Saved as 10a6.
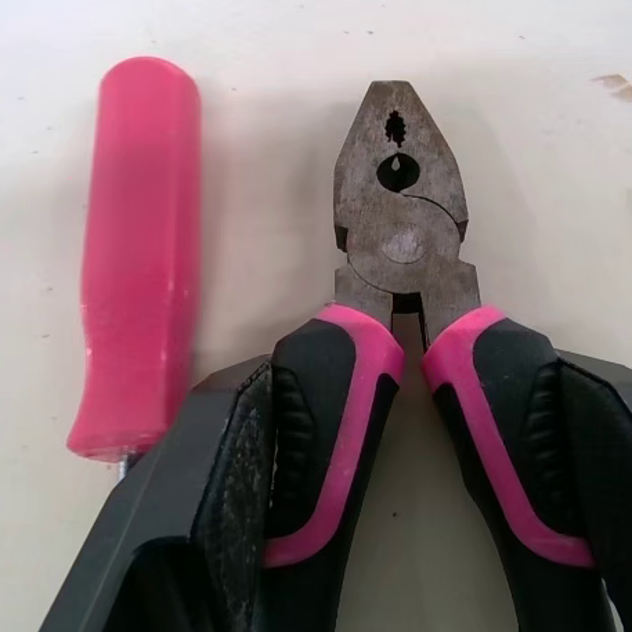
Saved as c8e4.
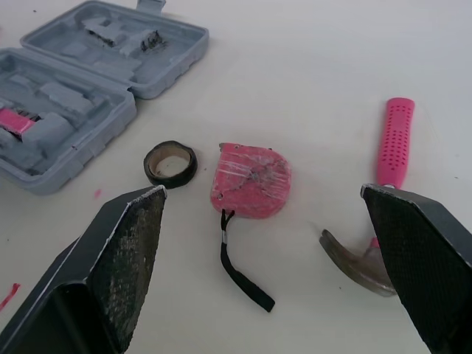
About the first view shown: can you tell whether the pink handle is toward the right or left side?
left
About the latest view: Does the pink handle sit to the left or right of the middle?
right
